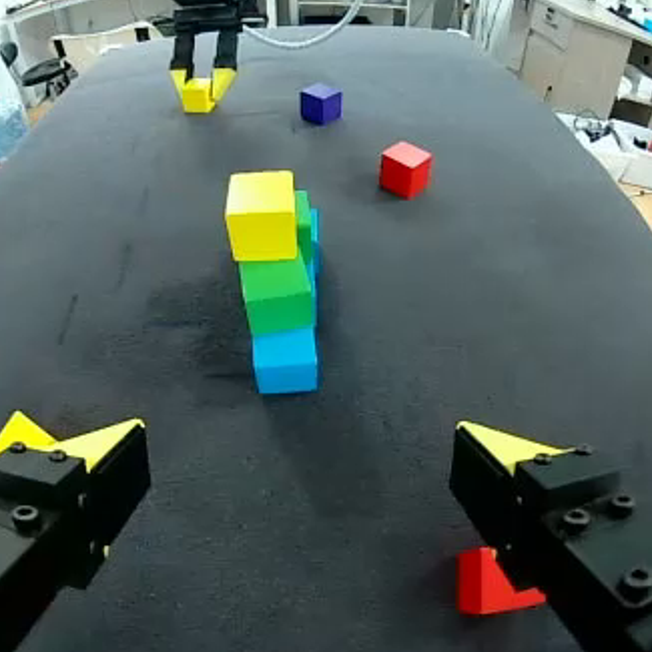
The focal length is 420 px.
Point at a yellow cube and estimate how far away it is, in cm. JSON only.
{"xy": [263, 195], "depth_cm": 18.9}
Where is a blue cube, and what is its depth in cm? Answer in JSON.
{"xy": [285, 356], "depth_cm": 20.2}
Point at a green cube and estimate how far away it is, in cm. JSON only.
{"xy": [275, 285], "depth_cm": 19.4}
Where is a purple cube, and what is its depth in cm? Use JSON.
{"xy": [321, 103], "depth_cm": 39.1}
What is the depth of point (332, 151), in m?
0.376
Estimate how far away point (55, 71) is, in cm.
182.0
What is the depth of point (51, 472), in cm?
6.3
